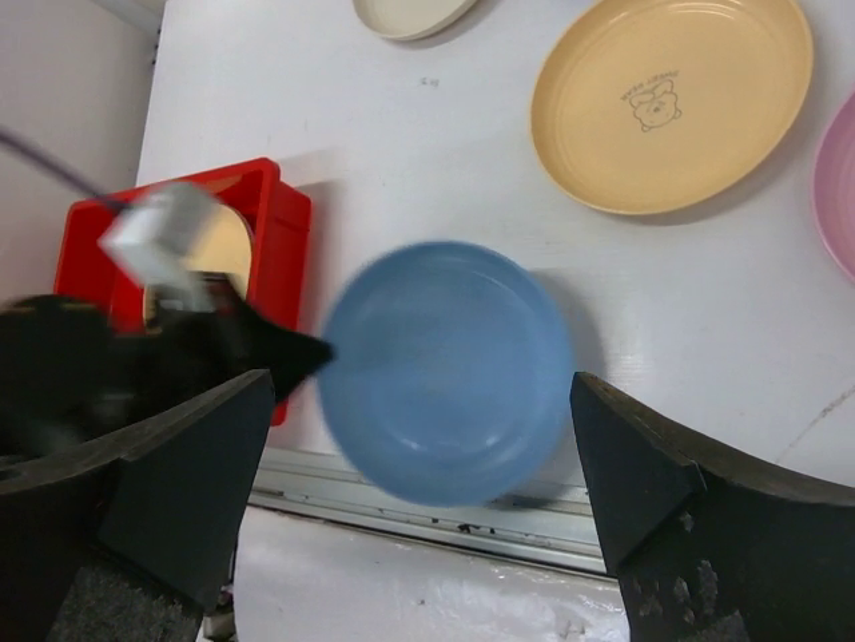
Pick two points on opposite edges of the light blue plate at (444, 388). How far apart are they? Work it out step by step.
Actual size ≈ 19.6 cm
Opposite edges: (428, 503), (464, 243)
Apparent size = √((464 - 428)² + (503 - 243)²) = 262 px
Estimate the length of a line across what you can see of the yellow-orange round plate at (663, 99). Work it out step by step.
Actual size ≈ 19.6 cm
Opposite edges: (532, 107), (800, 107)
Apparent size = 800 - 532 = 268 px
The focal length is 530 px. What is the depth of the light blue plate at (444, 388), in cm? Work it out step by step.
Distance = focal length × actual size / apparent size = 530 × 19.6 / 262 = 39.6 cm
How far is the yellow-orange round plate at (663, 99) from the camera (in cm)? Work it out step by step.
Distance = focal length × actual size / apparent size = 530 × 19.6 / 268 = 38.8 cm
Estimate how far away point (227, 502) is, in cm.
11.9
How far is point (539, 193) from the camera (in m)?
0.454
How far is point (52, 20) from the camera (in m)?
0.798
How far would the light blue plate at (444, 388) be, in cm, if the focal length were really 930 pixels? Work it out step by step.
Distance = focal length × actual size / apparent size = 930 × 19.6 / 262 = 69.6 cm
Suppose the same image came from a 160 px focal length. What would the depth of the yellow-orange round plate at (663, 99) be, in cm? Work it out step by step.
Distance = focal length × actual size / apparent size = 160 × 19.6 / 268 = 11.7 cm
